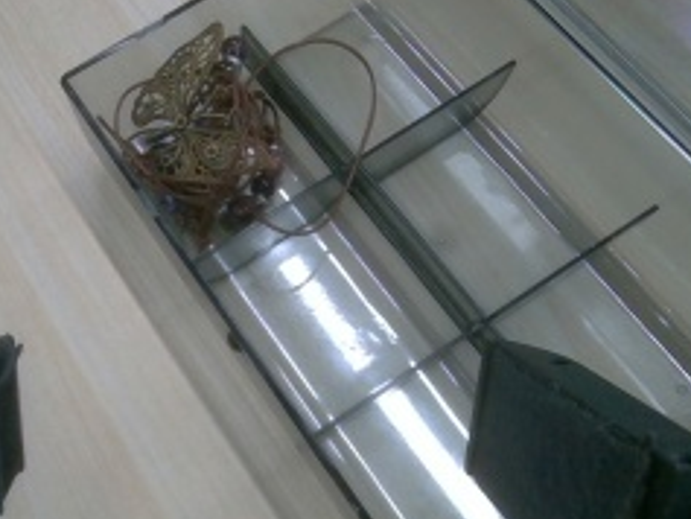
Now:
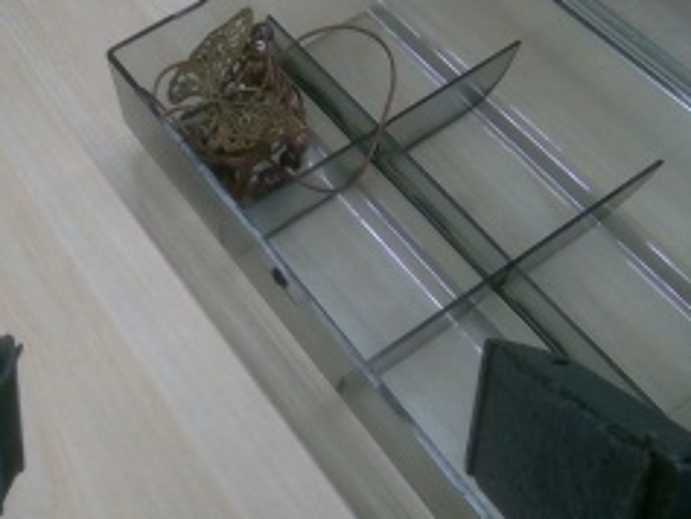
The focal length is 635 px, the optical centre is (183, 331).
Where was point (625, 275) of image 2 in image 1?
[609, 323]
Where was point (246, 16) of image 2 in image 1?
[216, 31]
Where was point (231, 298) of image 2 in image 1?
[196, 337]
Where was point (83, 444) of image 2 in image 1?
[41, 488]
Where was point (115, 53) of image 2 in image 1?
[69, 80]
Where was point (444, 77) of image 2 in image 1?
[434, 94]
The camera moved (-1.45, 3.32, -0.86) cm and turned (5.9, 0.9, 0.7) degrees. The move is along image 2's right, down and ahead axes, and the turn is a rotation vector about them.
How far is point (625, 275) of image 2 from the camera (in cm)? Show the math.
Match in image 1: (609, 323)
Lens distortion: small
With the camera's turn undone = (609, 323) rotated by (-5.9, -0.9, -0.7) degrees = (596, 383)
Shift in y = 383 - 275 = 108 px
Pixels from centre = 383 - 331 = 52 px
Depth = (focal length · move down - pixels from centre · move ahead) / shift = (635 · 3.32 - 52 · (-0.86)) / 108 = (2108.2 - (-44.72)) / 108 = 2152.92 / 108 = 19.9 cm
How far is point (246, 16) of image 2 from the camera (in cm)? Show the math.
Match in image 1: (216, 31)
Lens distortion: small
With the camera's turn undone = (216, 31) rotated by (-5.9, -0.9, -0.7) degrees = (202, 107)
Shift in y = 107 - 16 = 91 px
Pixels from centre = 107 - 331 = -224 px
Depth = (focal length · move down - pixels from centre · move ahead) / shift = (635 · 3.32 - (-224) · (-0.86)) / 91 = (2108.2 - 192.64) / 91 = 1915.56 / 91 = 21.1 cm
